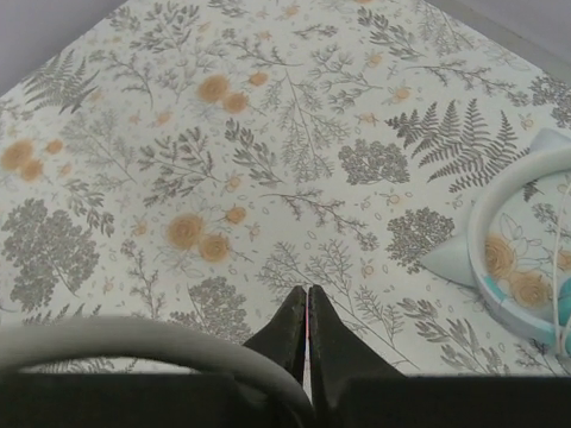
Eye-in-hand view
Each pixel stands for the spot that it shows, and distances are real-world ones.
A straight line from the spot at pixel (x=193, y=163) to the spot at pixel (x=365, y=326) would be two hundred fifty-nine millimetres long.
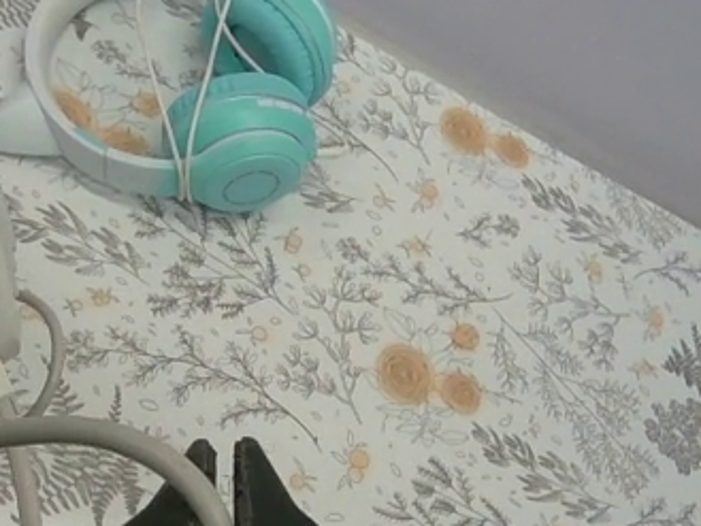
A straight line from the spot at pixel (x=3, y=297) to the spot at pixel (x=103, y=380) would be two hundred thirty-one millimetres long.
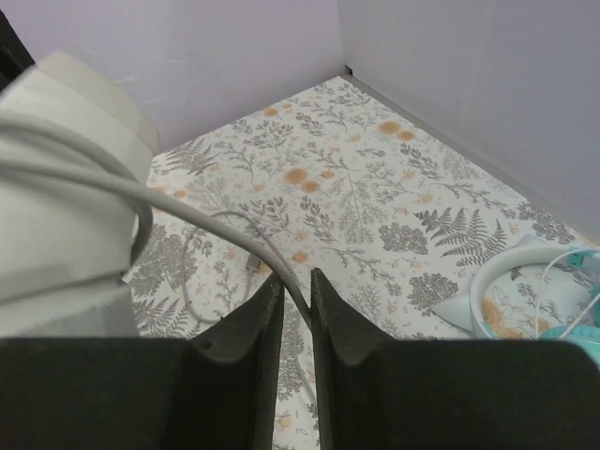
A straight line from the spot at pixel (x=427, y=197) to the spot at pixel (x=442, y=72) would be two hundred twenty-four millimetres long.
